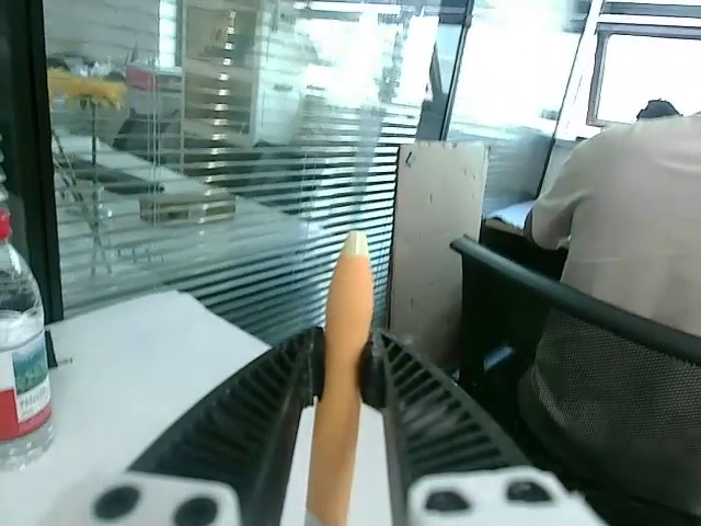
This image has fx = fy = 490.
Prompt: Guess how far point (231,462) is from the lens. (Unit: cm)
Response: Approx. 8.6 centimeters.

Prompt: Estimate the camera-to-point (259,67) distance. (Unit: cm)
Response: Approx. 83.5 centimeters.

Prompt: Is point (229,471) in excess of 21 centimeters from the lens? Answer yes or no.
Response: No.

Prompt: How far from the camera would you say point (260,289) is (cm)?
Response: Approx. 99.5 centimeters.

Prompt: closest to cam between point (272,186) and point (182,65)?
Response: Point (182,65).

